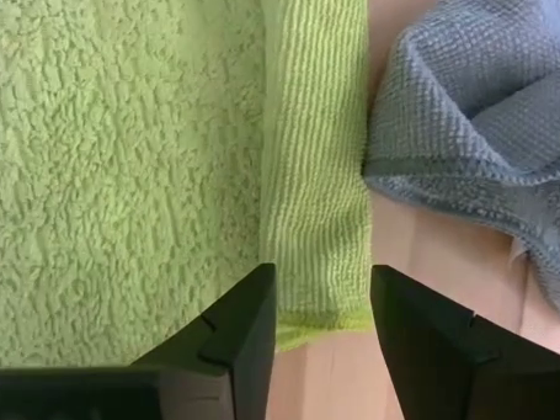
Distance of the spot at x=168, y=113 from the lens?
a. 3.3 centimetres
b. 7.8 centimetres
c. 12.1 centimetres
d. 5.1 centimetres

c

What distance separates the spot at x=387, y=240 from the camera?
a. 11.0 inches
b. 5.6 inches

b

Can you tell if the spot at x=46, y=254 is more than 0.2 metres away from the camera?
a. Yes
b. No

b

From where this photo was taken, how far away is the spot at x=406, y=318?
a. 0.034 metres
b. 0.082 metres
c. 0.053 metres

b

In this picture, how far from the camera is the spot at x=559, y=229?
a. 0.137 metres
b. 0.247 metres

a

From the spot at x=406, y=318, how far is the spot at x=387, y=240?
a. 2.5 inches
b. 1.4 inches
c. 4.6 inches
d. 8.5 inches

a

